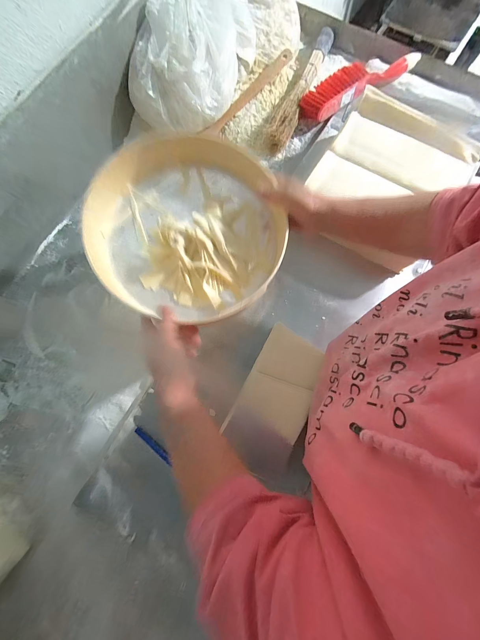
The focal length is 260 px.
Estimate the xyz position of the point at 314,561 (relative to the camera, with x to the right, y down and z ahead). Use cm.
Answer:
(5.3, 17.1, 18.3)

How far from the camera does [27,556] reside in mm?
469

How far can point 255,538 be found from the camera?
220 mm

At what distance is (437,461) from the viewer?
0.447ft

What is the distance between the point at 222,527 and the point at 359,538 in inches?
5.02

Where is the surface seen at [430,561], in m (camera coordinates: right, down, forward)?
(0.095, 0.120, 0.129)

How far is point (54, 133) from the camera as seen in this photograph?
51.1 cm

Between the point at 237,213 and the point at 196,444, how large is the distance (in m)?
0.365

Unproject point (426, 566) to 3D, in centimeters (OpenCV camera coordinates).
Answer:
(9.3, 12.2, 12.8)

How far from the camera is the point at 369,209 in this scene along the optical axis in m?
0.368

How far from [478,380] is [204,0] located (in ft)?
2.719

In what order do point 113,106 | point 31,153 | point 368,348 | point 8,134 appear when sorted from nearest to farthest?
point 368,348
point 8,134
point 31,153
point 113,106

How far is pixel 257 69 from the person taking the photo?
0.673 m

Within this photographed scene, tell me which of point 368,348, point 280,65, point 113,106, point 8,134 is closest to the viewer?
point 368,348

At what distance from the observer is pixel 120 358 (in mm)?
538

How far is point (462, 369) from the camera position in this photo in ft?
0.551

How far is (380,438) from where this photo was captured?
0.181 metres

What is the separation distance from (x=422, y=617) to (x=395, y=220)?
0.388m

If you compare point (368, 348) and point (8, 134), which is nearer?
point (368, 348)

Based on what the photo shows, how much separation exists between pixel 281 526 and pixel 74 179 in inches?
29.93

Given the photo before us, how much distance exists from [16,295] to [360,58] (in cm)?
109.2

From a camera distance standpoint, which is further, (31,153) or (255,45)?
(255,45)

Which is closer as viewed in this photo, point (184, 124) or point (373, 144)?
point (373, 144)
